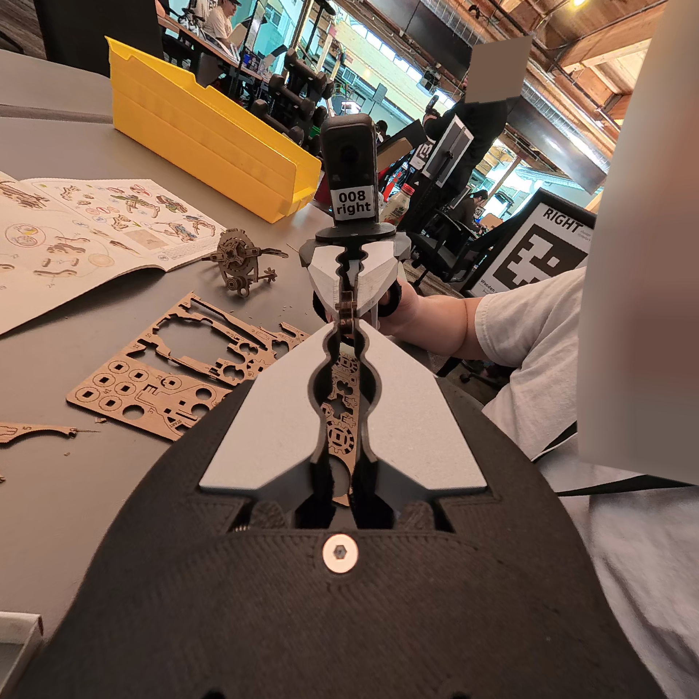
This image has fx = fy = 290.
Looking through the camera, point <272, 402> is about 8.7 cm away.
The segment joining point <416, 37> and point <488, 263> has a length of 599.2 cm.
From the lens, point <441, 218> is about 224.4 cm away.
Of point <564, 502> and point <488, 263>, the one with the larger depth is point <488, 263>.
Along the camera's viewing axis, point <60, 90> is 44.4 cm out.
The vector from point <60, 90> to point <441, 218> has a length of 221.8 cm.
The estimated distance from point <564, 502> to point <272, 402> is 32.1 cm.
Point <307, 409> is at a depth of 8.4 cm.
